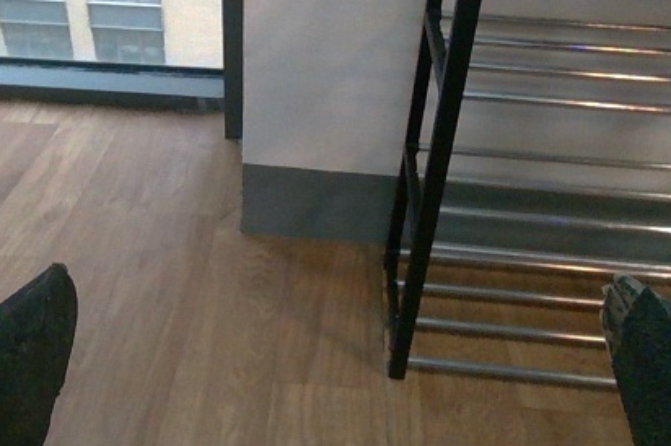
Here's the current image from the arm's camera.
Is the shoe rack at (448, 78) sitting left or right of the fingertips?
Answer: Right.
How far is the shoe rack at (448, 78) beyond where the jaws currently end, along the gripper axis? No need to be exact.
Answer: 36 cm.
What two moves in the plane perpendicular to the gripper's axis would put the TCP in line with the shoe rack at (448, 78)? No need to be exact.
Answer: Right 12 cm, down 12 cm.
